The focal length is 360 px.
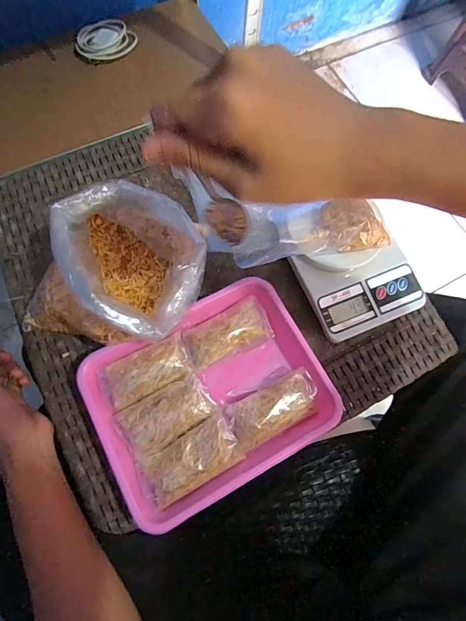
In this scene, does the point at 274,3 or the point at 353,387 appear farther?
the point at 274,3

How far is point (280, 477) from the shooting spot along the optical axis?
49.3 centimetres

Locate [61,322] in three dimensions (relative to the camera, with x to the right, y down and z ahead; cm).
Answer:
(-17.9, 1.2, 38.1)

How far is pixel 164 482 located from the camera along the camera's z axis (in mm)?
334

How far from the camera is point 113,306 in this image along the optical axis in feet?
1.061

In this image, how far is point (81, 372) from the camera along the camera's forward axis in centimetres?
35.3

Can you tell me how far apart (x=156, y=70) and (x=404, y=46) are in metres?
0.900

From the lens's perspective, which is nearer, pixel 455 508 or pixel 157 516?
pixel 157 516

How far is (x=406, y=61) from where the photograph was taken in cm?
114.5

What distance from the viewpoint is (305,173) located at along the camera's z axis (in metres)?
0.186

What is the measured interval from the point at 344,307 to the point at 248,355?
12.1 cm

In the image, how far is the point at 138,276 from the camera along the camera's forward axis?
40.7 centimetres

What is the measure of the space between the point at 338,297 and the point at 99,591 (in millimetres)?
355

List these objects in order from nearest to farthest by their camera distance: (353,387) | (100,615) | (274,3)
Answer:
1. (100,615)
2. (353,387)
3. (274,3)

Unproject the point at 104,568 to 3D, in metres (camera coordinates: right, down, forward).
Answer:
(-0.111, 0.222, 0.314)

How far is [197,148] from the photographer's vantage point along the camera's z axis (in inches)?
7.50

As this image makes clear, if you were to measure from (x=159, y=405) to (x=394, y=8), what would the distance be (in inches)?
58.21

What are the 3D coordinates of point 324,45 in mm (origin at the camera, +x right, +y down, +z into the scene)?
(295, -857, 1178)

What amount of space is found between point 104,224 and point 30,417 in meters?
0.217

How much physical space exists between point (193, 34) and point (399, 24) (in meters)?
0.918

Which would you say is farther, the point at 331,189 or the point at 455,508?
the point at 455,508

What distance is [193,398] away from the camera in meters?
0.359

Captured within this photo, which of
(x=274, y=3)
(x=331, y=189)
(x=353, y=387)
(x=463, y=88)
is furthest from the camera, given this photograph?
(x=463, y=88)
